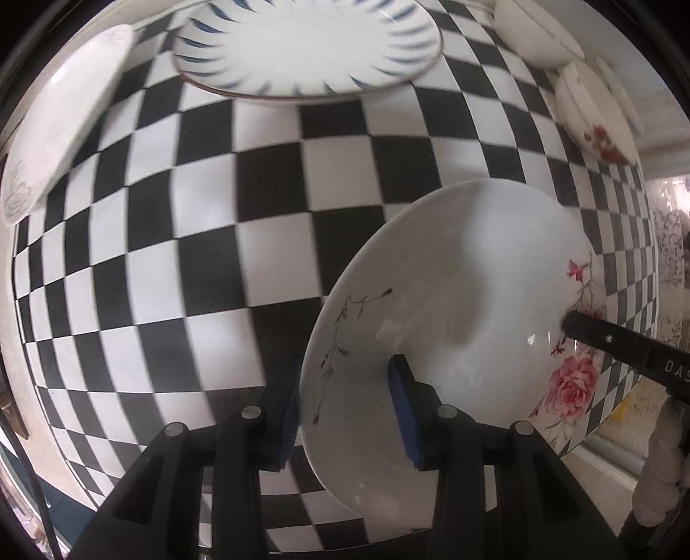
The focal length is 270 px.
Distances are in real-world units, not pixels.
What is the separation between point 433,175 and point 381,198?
1.77 inches

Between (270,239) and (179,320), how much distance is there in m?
0.079

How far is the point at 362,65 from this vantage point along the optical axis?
157mm

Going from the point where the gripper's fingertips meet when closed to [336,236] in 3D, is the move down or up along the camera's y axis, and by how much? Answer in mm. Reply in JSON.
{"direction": "up", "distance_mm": 68}

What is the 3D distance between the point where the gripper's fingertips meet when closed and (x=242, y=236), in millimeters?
93

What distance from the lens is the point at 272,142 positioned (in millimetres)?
149

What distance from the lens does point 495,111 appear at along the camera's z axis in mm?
176

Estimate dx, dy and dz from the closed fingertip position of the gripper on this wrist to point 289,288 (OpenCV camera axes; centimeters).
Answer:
(-3.3, -3.7, 2.2)

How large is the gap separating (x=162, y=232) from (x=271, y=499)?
20.5cm

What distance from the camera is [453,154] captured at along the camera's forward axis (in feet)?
0.557

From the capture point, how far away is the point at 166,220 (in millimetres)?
141

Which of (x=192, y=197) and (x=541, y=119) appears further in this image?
(x=541, y=119)

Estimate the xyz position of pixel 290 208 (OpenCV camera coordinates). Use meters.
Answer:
(-0.033, -0.050, 0.152)

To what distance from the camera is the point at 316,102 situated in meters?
0.153

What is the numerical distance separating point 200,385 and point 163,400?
3.7 centimetres

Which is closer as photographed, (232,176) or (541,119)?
(232,176)

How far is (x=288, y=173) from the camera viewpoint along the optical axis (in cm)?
15.1

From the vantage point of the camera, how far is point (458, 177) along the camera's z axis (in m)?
0.170

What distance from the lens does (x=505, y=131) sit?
7.03 inches

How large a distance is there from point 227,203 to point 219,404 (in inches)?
5.04

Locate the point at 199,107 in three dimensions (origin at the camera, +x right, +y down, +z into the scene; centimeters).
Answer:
(-11.0, -13.8, 13.9)

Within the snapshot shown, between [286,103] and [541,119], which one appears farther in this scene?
[541,119]

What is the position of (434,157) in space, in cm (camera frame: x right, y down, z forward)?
(6.5, -9.7, 16.6)

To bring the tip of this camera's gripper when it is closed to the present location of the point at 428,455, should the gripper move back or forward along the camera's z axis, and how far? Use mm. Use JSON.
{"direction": "back", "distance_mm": 66}

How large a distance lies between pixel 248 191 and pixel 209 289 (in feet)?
0.213
